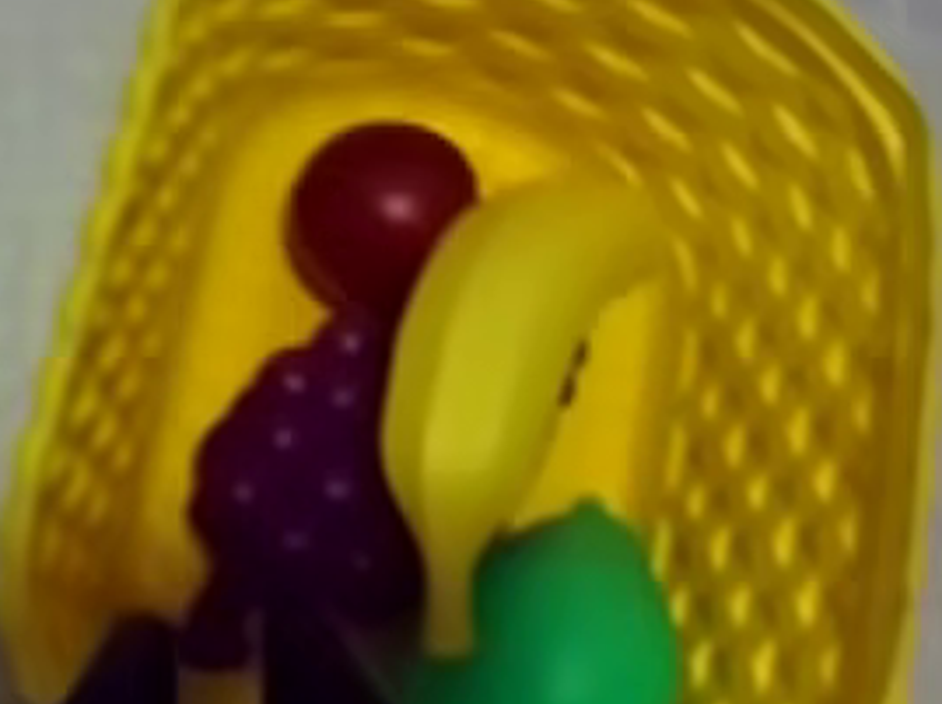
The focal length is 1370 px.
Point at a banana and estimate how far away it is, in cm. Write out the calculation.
Location: (558, 243)
Edges: (397, 350), (552, 431)
Span in pixels = sqrt((552 - 397)^2 + (431 - 350)^2) = 175 px
Actual span: about 3.7 cm
Depth = focal length * actual span / span in pixels = 1370 * 3.7 / 175 = 29.0 cm
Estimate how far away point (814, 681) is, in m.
0.27
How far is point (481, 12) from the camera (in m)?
0.33
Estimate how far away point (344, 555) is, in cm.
28.8
